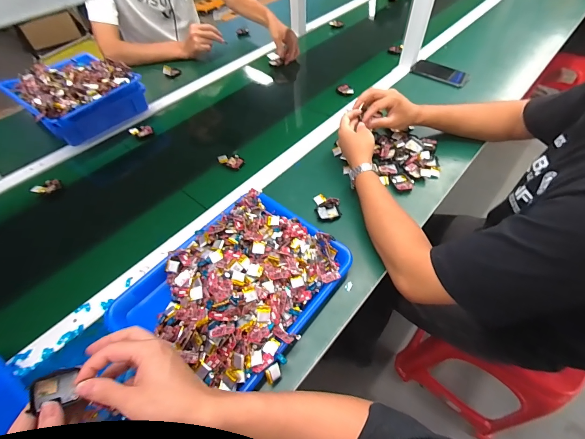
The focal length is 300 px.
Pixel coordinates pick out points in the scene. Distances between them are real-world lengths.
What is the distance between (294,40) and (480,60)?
1.035 metres

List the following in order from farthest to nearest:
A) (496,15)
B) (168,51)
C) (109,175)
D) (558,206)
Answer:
(496,15)
(168,51)
(109,175)
(558,206)

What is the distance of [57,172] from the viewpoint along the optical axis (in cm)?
71.5

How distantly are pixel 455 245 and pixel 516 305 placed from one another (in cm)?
12.2

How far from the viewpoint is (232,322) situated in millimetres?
411

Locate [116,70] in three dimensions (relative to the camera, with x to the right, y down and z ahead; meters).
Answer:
(-0.439, -0.371, 0.748)

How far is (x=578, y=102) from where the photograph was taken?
529 mm

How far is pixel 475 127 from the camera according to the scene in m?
0.637

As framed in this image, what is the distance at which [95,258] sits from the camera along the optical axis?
614mm

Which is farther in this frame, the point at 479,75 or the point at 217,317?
the point at 479,75

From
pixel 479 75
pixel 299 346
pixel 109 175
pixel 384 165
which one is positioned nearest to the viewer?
pixel 299 346

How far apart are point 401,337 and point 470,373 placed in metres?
0.228

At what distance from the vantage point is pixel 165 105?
33.60 inches

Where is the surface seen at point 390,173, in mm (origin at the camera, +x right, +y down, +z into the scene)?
(206, -95, 626)

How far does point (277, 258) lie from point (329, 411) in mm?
222

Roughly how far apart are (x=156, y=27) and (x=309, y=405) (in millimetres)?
1268

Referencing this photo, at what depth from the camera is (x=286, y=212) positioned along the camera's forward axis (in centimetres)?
56.8

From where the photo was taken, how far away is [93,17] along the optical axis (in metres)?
0.914

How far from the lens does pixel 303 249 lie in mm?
527

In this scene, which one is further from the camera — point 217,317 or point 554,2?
point 554,2

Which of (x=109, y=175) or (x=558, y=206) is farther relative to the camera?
(x=109, y=175)

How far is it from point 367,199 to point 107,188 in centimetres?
69.0

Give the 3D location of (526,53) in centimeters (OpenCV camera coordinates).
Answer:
(115.9, -82.3, 148.3)
